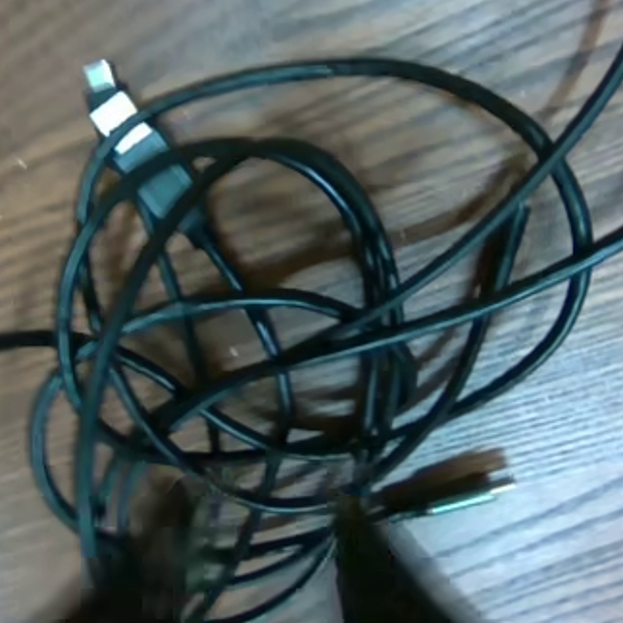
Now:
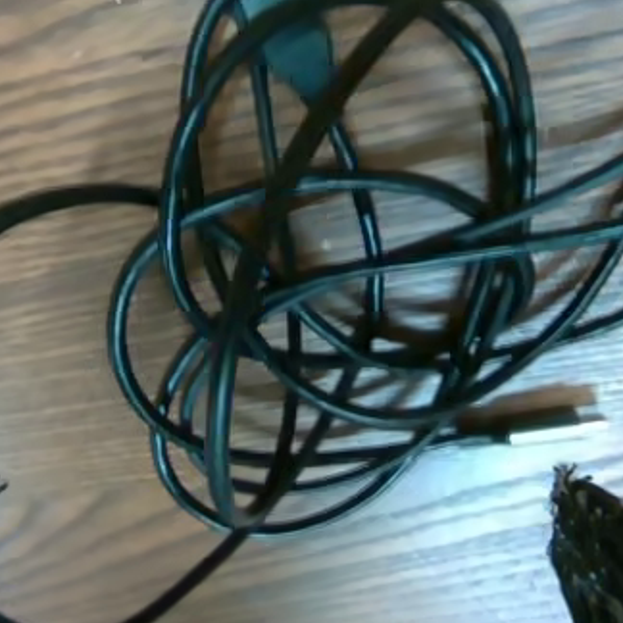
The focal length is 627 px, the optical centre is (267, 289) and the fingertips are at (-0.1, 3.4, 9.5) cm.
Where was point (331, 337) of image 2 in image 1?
[244, 435]
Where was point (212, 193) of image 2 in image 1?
[119, 321]
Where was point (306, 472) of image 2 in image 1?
[242, 565]
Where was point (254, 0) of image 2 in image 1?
[127, 158]
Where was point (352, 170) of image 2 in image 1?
[236, 286]
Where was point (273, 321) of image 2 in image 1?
[190, 427]
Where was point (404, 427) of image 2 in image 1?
[328, 512]
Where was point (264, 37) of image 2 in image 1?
[134, 189]
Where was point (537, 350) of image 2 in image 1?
[429, 428]
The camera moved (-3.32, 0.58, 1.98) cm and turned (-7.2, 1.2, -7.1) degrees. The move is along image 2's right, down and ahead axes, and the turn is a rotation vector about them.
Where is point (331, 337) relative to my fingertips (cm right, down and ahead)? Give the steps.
In image 1: (244, 435)
Lens distortion: small
Without the rotation = (244, 435) rotated by (7.2, -1.2, 7.1) degrees = (219, 350)
Parallax in x = 219 - 331 = -112 px
Pixels from centre = 219 - 267 = -48 px
Depth = (focal length · move right - pixels from centre · move ahead) / parallax = (627 · (-3.32) - (-48) · 1.98) / (-112) = (-2081.64 - (-95.04)) / (-112) = -1986.6 / (-112) = 17.7 cm
Right of the camera = (x - centre x) · depth / focal length = (331 - 267) · 17.7 / 627 = 1.8 cm
Down from the camera = (y - centre y) · depth / focal length = (337 - 289) · 17.7 / 627 = 1.4 cm
From the fingertips = (right, down, depth) - fingertips = (1.8, 1.4, 17.7) - (-0.1, 3.4, 9.5) = (1.9, -2.0, 8.2) cm
If I closed now, would that point be between the fingertips? no
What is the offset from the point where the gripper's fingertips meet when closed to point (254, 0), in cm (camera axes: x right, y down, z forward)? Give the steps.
In image 1: (127, 158)
Lens distortion: small
Without the rotation = (127, 158) rotated by (7.2, -1.2, 7.1) degrees = (131, 54)
Parallax in x = 131 - 254 = -123 px
Pixels from centre = 131 - 267 = -136 px
Depth = (focal length · move right - pixels from centre · move ahead) / parallax = (627 · (-3.32) - (-136) · 1.98) / (-123) = (-2081.64 - (-269.28)) / (-123) = -1812.36 / (-123) = 14.7 cm
Right of the camera = (x - centre x) · depth / focal length = (254 - 267) · 14.7 / 627 = -0.3 cm
Down from the camera = (y - centre y) · depth / focal length = (0 - 289) · 14.7 / 627 = -6.8 cm
From the fingertips = (right, down, depth) - fingertips = (-0.3, -6.8, 14.7) - (-0.1, 3.4, 9.5) = (-0.2, -10.2, 5.2) cm
If I closed now, would that point be between the fingertips? no
